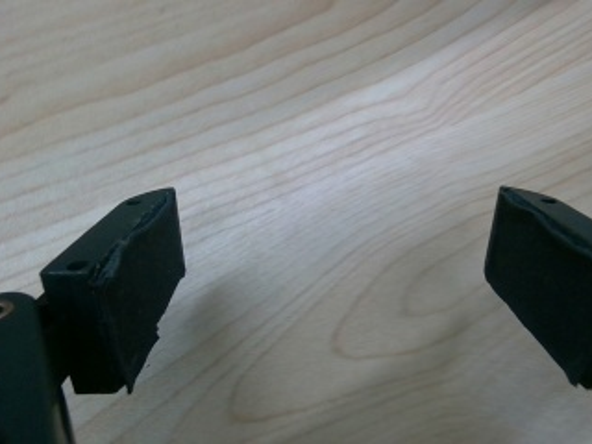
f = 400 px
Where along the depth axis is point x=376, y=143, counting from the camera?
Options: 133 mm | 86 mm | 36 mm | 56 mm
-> 133 mm
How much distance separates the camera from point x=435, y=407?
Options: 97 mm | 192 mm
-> 97 mm
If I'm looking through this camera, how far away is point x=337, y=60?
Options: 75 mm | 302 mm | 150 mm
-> 150 mm
